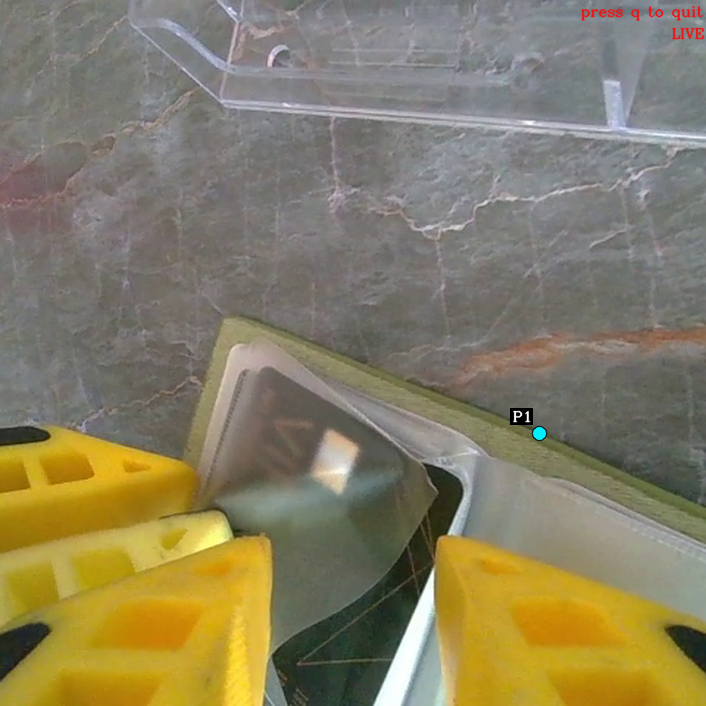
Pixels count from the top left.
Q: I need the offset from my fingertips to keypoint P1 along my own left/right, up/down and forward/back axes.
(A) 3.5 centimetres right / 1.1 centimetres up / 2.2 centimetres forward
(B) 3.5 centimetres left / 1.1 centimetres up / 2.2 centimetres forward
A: (A)
